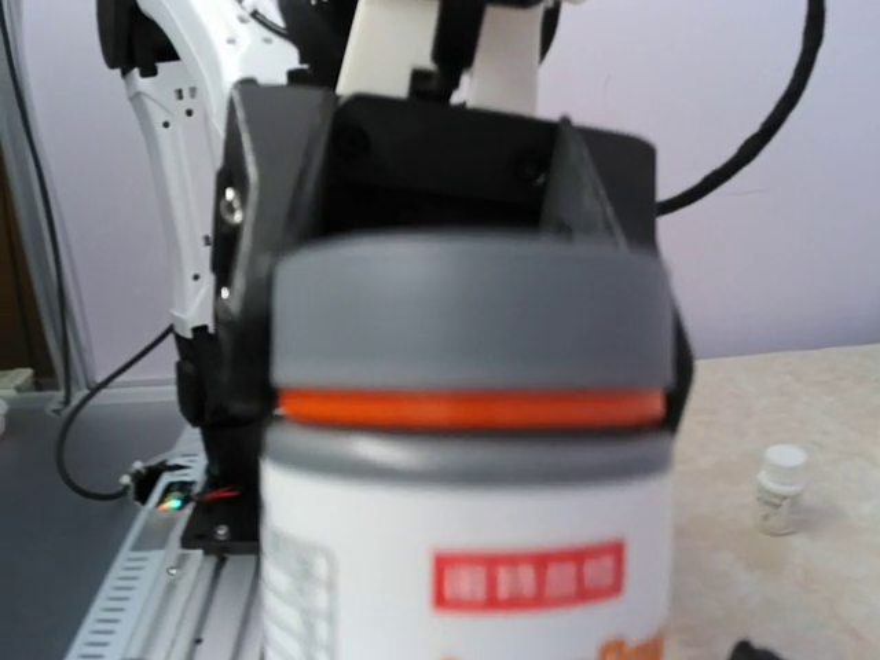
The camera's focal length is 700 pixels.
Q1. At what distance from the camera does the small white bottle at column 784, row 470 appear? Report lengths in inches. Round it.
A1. 18

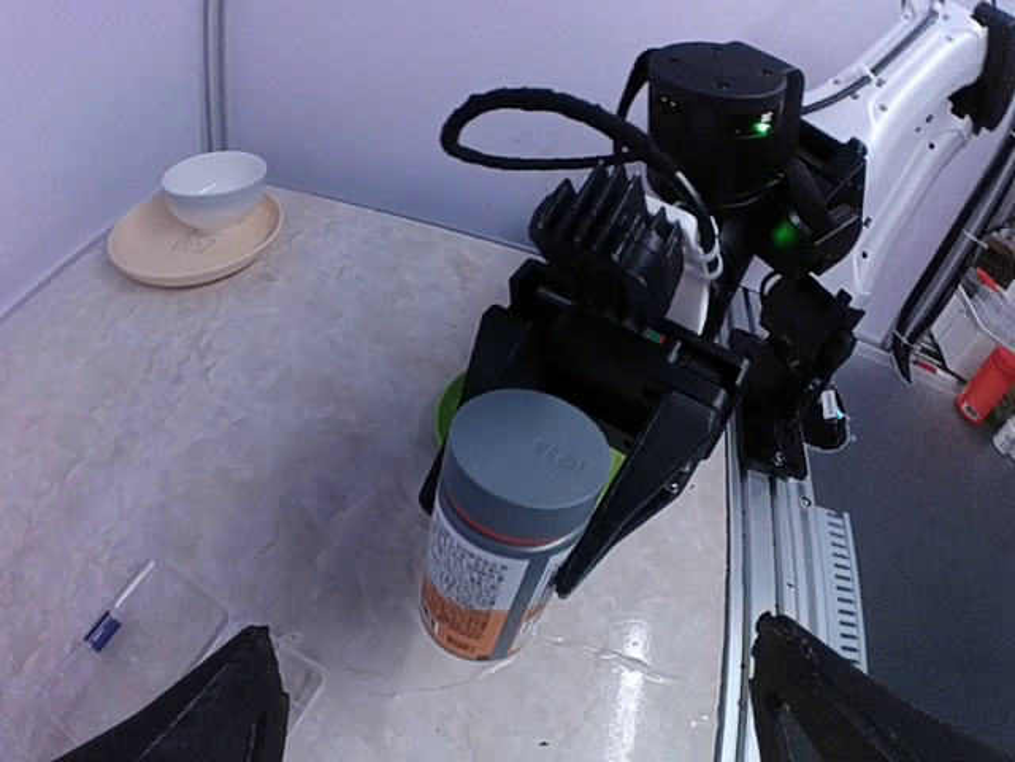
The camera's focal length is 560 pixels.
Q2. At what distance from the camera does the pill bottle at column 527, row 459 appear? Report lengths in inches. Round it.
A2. 6

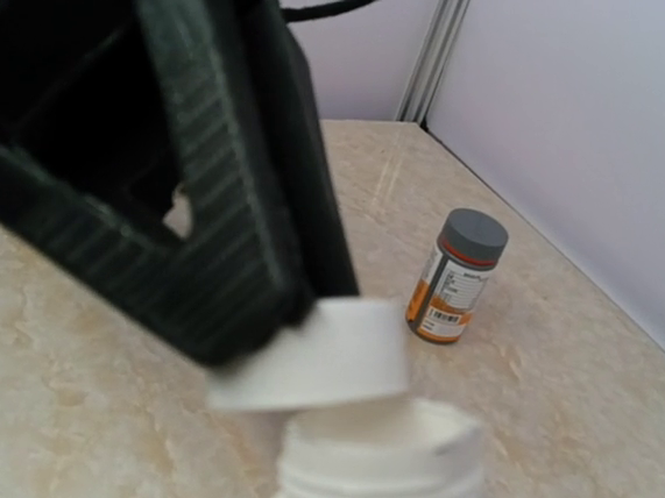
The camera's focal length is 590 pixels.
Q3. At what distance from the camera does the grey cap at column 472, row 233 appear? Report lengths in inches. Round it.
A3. 18

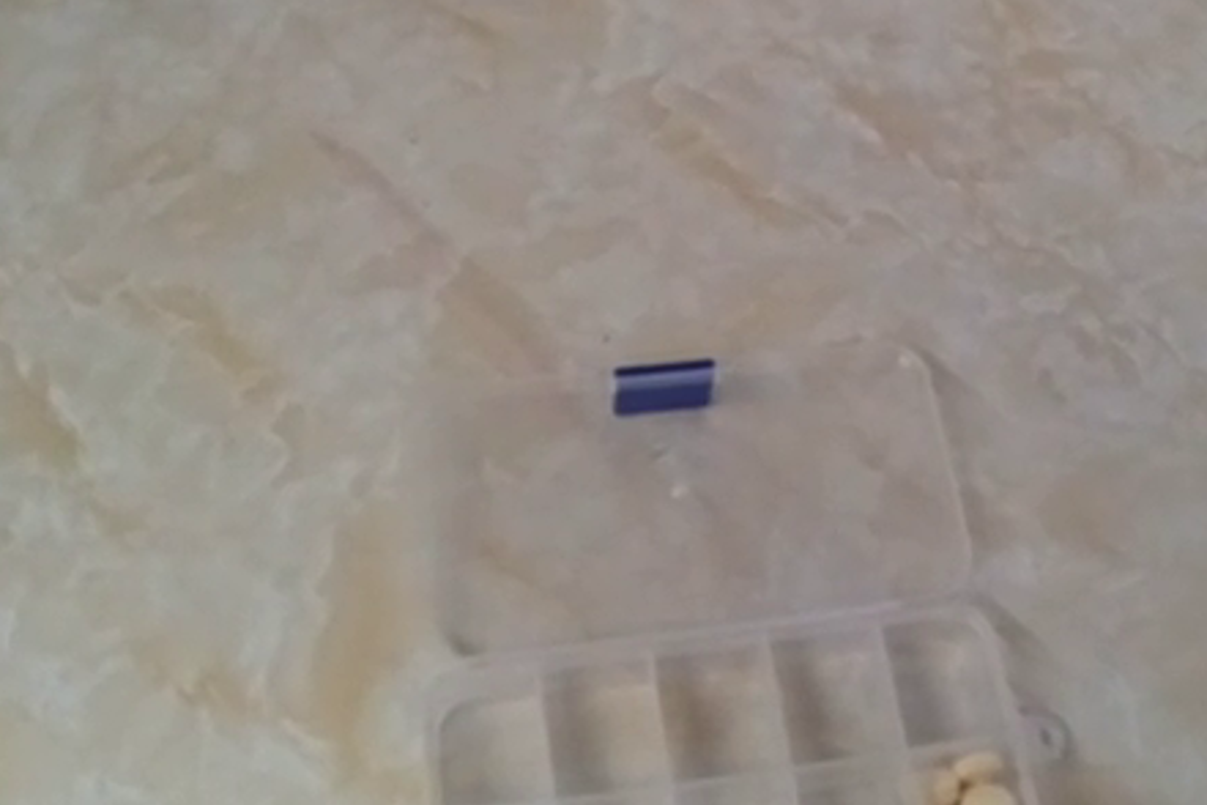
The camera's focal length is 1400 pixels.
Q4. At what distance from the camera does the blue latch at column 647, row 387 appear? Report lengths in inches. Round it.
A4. 13

